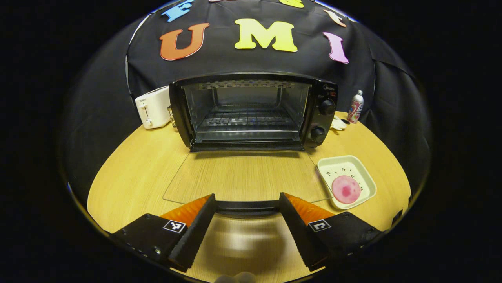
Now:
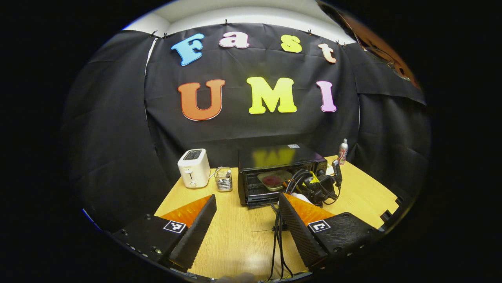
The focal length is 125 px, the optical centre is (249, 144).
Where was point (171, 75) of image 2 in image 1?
[156, 30]
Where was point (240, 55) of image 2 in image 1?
[231, 4]
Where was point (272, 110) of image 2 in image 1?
[264, 46]
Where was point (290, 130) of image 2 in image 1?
[288, 70]
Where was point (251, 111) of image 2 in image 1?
[237, 45]
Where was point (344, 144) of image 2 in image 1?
[359, 97]
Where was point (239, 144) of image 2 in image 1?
hidden
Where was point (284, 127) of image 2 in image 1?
[280, 66]
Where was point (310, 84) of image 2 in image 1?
[315, 32]
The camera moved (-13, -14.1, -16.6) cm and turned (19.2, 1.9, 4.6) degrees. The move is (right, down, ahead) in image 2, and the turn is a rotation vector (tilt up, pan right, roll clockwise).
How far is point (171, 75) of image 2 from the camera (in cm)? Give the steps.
Same point in image 1: (156, 30)
Lens distortion: too large to triangulate
Estimated depth ≈ 60.1 cm
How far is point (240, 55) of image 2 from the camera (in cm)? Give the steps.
Same point in image 1: (231, 4)
Lens distortion: too large to triangulate
Estimated depth ≈ 64.9 cm
